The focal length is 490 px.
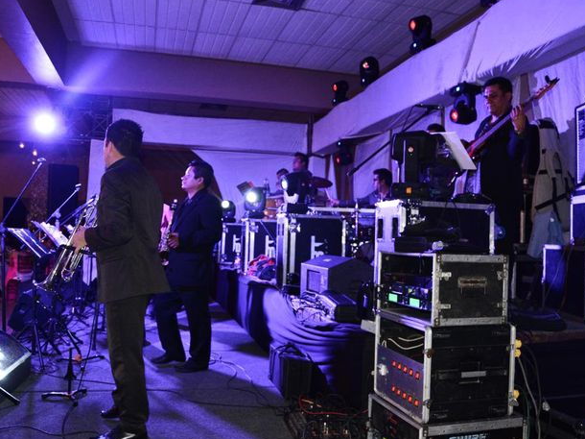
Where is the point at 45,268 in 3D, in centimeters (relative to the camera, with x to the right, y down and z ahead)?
(-360, 71, 710)

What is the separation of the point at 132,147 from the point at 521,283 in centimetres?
329

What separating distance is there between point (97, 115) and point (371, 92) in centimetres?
472

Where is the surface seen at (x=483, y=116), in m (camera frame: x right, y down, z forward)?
(2.15, -1.16, 5.49)

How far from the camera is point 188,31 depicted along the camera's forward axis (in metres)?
6.98

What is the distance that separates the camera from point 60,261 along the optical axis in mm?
3300

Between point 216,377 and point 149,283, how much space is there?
5.06 ft

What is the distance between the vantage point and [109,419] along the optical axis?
2869 millimetres

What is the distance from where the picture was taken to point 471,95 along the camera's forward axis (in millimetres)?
4943

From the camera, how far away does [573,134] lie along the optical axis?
4.23m

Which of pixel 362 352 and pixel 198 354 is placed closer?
pixel 362 352

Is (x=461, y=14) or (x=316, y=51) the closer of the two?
(x=461, y=14)

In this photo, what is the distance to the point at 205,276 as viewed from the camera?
3983 millimetres

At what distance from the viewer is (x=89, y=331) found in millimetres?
5314

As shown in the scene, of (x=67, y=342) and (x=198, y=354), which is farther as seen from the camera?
(x=67, y=342)

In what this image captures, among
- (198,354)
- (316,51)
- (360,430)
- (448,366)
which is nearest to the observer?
(448,366)

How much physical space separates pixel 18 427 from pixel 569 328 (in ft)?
10.7

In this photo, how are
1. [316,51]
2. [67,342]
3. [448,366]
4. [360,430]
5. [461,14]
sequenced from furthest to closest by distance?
1. [316,51]
2. [461,14]
3. [67,342]
4. [360,430]
5. [448,366]

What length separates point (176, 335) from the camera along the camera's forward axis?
4.05m

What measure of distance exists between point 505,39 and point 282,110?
5686 mm

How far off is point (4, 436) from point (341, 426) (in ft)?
5.87

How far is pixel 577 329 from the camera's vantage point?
113 inches

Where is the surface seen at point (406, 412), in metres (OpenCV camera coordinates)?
(0.51, 0.86, 2.18)
